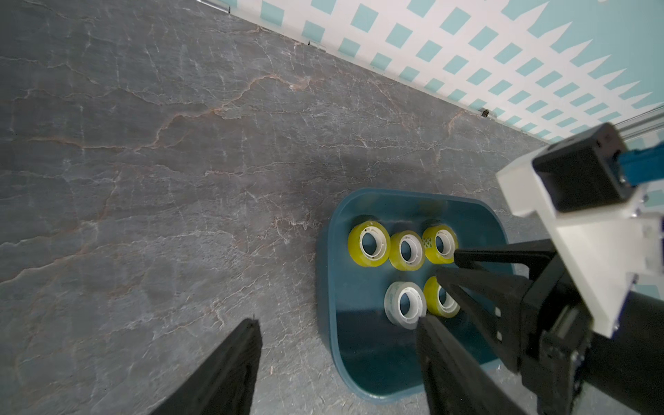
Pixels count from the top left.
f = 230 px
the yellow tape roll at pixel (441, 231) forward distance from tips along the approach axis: 206mm
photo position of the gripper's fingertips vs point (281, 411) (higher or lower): higher
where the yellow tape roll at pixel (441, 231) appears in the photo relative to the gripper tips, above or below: above
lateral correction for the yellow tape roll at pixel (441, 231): right
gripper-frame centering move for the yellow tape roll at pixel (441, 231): 148mm to the right, 91mm down
